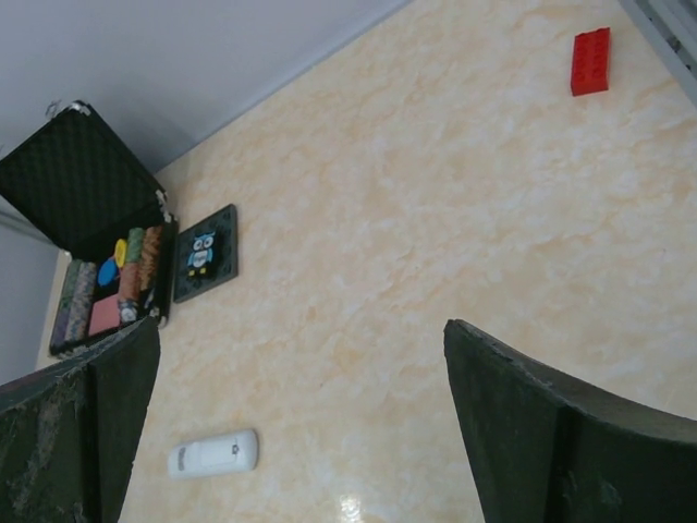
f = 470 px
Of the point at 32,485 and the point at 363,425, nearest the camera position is the point at 32,485.
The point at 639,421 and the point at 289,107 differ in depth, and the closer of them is the point at 639,421.
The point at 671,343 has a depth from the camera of 38.2 centimetres.
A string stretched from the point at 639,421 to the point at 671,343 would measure 36.9 centimetres.
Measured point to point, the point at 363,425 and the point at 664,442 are 45.2 centimetres apart.
